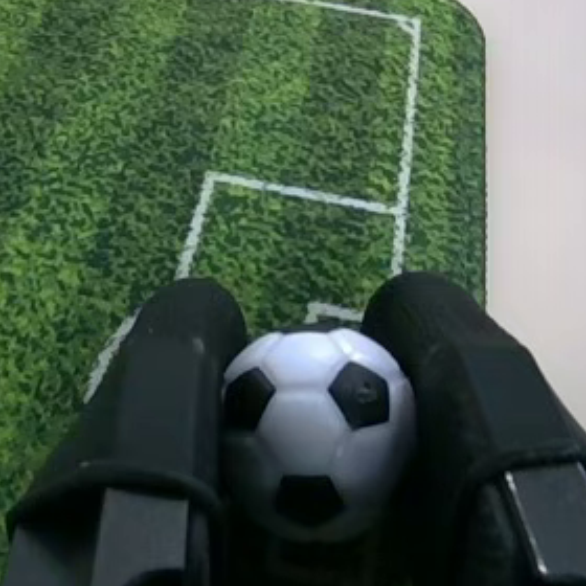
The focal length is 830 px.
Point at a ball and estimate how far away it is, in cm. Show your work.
Pixel: (319, 404)
Endpoints: (318, 331), (318, 541)
Apparent size = 541 − 331 = 210 px
Actual size ≈ 2.0 cm
Depth = focal length × actual size / apparent size = 830 × 2.0 / 210 = 7.9 cm
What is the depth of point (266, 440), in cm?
7.7
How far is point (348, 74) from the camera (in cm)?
13.7
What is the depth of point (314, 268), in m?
0.112
